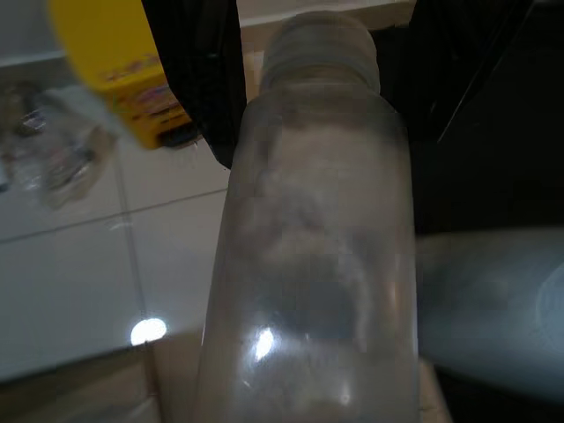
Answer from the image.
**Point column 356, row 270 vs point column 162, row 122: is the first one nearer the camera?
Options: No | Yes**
Yes

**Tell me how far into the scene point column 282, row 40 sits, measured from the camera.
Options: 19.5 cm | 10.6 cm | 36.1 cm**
10.6 cm

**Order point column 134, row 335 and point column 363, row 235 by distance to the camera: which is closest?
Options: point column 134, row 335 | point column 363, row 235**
point column 363, row 235

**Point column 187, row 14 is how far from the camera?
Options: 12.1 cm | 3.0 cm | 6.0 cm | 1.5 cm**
6.0 cm

